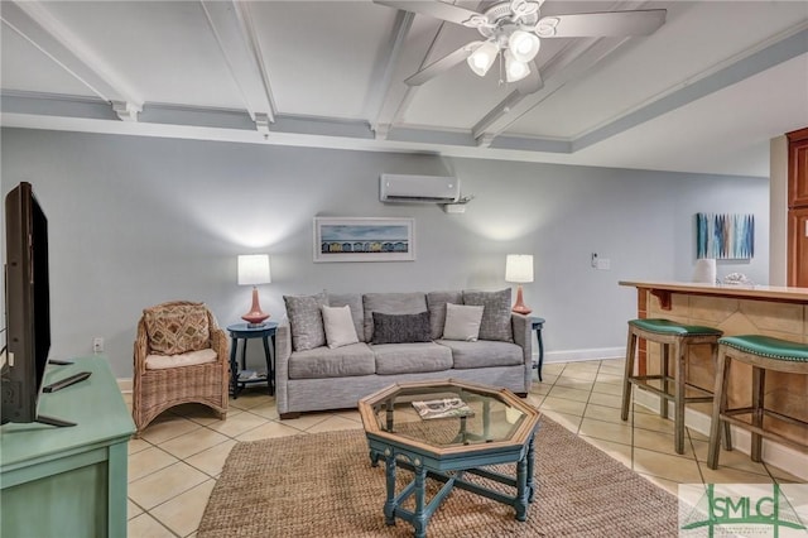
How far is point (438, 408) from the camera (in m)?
2.096
